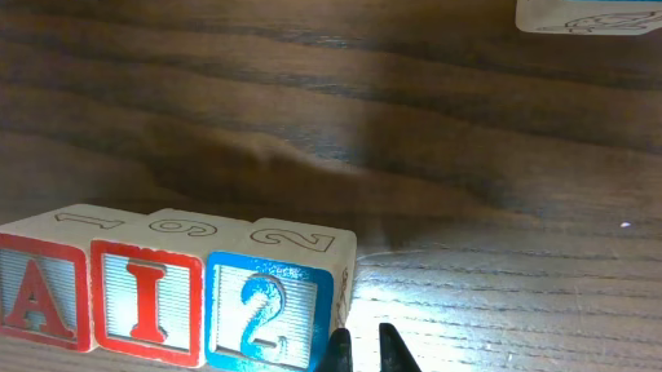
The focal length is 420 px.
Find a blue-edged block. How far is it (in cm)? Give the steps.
Location: (298, 324)
Opposite edges: (205, 308), (329, 329)
Span in the image = sqrt((329 - 205)^2 + (329 - 308)^2) = 126 px
Real span ≈ 2.9 cm
Distance from the camera = focal length * real span / span in the image = 420 * 2.9 / 126 = 9.7 cm
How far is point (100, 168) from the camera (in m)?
0.126
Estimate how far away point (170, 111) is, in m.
0.118
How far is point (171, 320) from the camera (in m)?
0.098
